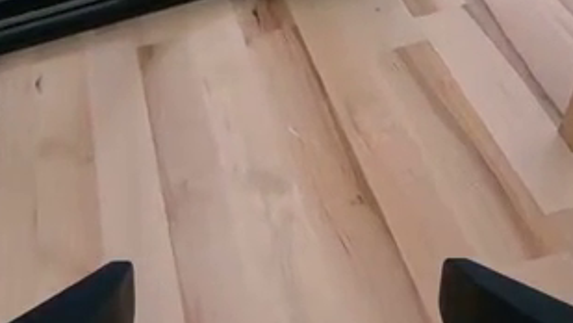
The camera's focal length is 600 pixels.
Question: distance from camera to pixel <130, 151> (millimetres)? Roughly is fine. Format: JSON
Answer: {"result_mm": 451}

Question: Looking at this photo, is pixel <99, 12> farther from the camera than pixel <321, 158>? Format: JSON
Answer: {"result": true}

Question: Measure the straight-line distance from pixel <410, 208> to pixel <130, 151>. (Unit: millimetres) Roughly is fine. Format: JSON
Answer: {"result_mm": 209}

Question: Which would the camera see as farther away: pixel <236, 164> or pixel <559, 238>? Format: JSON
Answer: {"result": "pixel <236, 164>"}

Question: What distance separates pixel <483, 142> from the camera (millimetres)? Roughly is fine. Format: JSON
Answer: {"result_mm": 425}

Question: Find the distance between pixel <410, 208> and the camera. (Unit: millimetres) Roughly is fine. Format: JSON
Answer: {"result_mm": 397}

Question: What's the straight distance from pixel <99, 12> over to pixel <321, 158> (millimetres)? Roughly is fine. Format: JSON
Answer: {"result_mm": 262}

